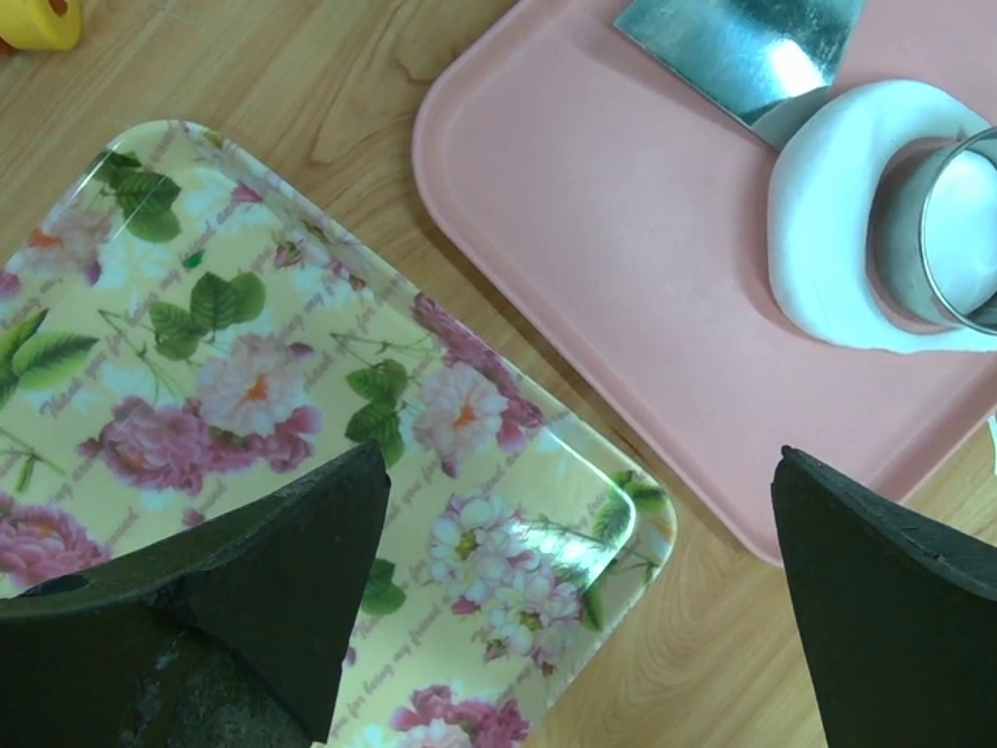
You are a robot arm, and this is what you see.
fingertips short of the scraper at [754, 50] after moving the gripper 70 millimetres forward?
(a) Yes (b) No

a

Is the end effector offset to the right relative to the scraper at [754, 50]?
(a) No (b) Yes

a

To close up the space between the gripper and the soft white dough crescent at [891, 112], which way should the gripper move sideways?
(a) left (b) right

b

